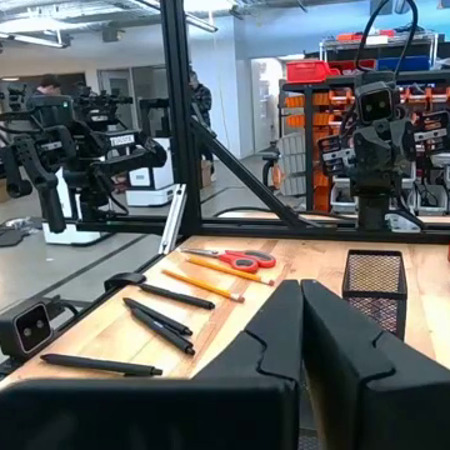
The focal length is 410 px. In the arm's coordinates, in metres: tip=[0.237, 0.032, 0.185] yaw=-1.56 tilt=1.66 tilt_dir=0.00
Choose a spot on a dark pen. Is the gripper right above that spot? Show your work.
Dark pen: pixel (60, 360)
Going straight down, the gripper lands: below the picture
Gap right in the picture: about -0.224 m
Gap up in the picture: about 0.268 m
Picture right, in the arm's axes = (cos(yaw), sin(yaw)) = (cos(-1.56), sin(-1.56)) = (0.011, -1.000)
Picture up, in the arm's axes = (-sin(yaw), cos(yaw)) = (1.000, 0.011)
Move = gap right * picture right + gap up * picture up = -0.224 * (0.011, -1.000) + 0.268 * (1.000, 0.011) = (0.266, 0.227) m
Goal = tip + move = (0.237, 0.032) + (0.266, 0.227) = (0.503, 0.259) m
Length of the move = sqrt(0.266^2 + 0.227^2) = 0.350 m
Lined up (within 0.02 m)? 0.350 >= 0.02, so no
